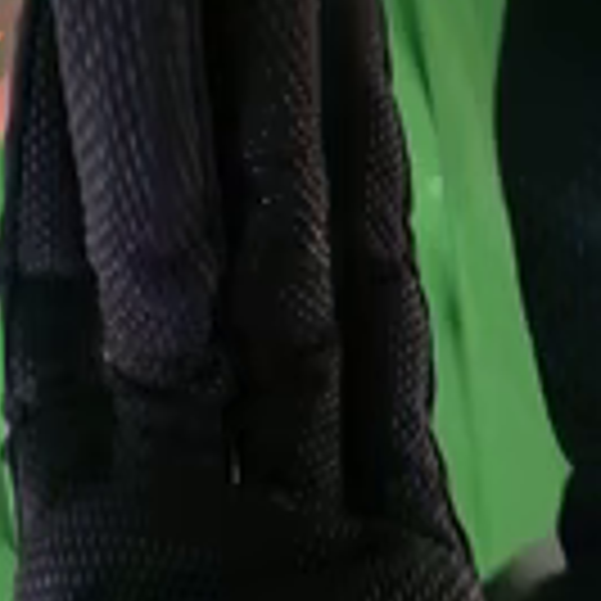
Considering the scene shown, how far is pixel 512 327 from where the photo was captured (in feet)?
4.446

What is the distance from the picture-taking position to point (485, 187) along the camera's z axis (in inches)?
51.35

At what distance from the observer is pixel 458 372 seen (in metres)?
1.367

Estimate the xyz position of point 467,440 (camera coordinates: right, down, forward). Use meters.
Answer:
(0.414, 0.196, 1.378)

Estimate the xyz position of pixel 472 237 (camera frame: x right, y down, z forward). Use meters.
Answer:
(0.412, -0.090, 1.316)

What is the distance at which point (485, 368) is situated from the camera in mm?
1355

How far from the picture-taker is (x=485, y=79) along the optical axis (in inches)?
49.75

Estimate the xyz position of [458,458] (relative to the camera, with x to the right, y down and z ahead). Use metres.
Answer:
(0.392, 0.222, 1.378)

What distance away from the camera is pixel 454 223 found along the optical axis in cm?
130.0

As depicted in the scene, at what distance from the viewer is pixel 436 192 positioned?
1.316 meters

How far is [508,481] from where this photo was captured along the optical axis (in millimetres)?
1377

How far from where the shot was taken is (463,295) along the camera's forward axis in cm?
131.6
